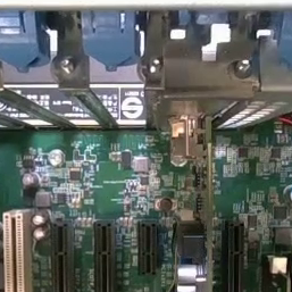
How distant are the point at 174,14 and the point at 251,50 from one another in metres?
0.020

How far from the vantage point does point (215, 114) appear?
143 millimetres

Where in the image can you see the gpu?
(189, 261)

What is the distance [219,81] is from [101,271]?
0.128 meters

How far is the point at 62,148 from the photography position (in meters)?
0.216

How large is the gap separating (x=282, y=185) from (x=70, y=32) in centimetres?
14.5

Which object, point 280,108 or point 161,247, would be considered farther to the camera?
point 161,247

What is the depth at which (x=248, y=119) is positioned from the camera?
16.4cm

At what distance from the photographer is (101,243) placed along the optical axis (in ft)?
0.666

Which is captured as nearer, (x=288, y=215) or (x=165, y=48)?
(x=165, y=48)

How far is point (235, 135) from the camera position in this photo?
21.6cm

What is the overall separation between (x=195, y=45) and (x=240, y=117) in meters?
0.054

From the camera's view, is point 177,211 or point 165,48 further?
point 177,211

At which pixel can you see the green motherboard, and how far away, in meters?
(96, 165), 0.216 meters

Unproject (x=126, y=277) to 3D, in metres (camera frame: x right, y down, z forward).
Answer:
(-0.009, 0.064, 0.213)

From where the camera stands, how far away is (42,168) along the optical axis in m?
0.216

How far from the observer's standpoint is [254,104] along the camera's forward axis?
12.6 cm

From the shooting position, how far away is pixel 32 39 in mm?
95

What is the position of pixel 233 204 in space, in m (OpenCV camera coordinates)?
(0.042, 0.028, 0.214)
